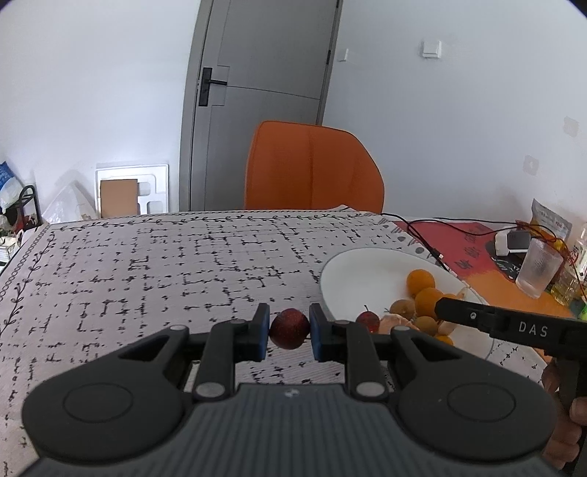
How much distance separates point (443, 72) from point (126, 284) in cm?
120.7

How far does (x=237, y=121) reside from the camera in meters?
1.491

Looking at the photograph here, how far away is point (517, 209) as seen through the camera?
2.091 ft

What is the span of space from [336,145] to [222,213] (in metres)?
0.513

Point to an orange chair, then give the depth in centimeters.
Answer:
(312, 172), 80.8 centimeters

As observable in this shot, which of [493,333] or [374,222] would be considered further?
[374,222]

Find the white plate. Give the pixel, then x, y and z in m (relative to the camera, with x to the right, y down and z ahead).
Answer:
(352, 271), at (0.073, 0.031, 0.315)

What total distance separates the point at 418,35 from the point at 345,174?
0.820 m

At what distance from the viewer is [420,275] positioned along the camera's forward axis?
12.13 inches

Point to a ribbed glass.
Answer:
(538, 271)

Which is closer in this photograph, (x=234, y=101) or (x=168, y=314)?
(x=168, y=314)

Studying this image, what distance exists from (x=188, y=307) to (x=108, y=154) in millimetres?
1532

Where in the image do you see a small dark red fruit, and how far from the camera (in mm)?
(290, 328), 124 mm

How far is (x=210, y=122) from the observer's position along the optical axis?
143.2 centimetres

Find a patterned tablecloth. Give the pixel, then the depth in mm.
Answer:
(147,271), 288 mm

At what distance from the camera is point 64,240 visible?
0.306 metres

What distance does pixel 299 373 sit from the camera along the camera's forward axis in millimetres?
210

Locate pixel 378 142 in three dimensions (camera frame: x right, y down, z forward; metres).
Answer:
(0.431, -0.503, 1.234)

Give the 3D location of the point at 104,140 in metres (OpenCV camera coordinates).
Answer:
(-1.081, -0.604, 1.226)

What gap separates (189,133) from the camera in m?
1.414

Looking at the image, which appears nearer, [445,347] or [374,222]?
[445,347]

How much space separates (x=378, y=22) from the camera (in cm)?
104.5
